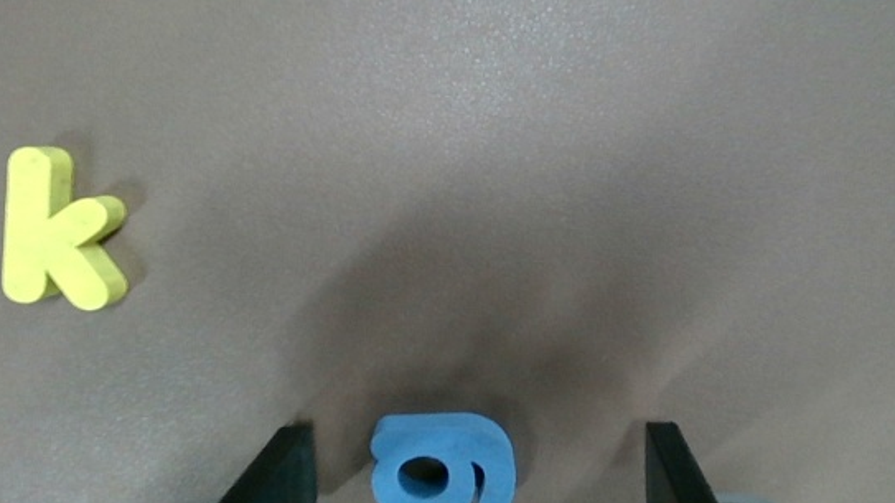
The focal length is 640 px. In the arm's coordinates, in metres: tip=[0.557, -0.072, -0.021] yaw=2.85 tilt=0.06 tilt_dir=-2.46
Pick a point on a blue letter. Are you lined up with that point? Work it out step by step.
Blue letter: pixel (444, 469)
Going straight down, the gripper lands at: (479, 444)
Error right in the image ≈ -0.008 m
Error up in the image ≈ 0.000 m
Image right, in the arm's axes = (cos(yaw), sin(yaw)) = (cos(2.85), sin(2.85)) = (-0.958, 0.287)
Image up, in the arm's axes = (-sin(yaw), cos(yaw)) = (-0.287, -0.958)
Move = error right × image right + error up × image up = -0.008 × (-0.958, 0.287) + 0.000 × (-0.287, -0.958) = (0.008, -0.002) m
Goal = tip + move = (0.557, -0.072) + (0.008, -0.002) = (0.565, -0.074) m
Distance to move = √(0.008² + (-0.002)²) = 0.008 m
Lined up (within 0.02 m)? 0.008 < 0.02, so yes
